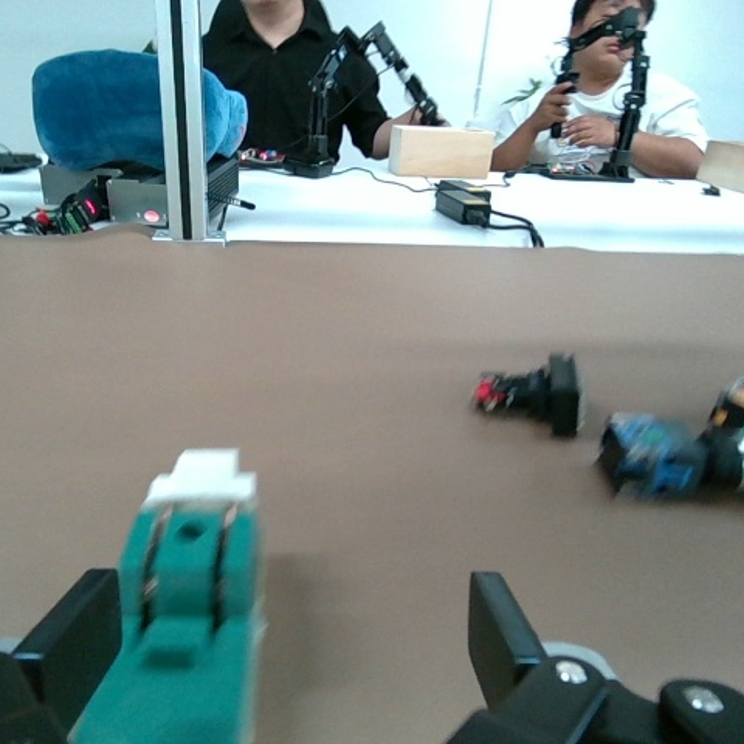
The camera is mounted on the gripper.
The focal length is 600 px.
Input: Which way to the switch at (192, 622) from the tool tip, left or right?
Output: For alignment with the switch at (192, 622), the direction of travel is left.
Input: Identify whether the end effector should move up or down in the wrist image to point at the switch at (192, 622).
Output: Per the wrist feed, pointing the jaws at the switch at (192, 622) needs a move down.
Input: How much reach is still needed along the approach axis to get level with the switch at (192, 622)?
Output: Along the tool axis, the switch at (192, 622) sits beyond the tool tip by 1.6 centimeters.
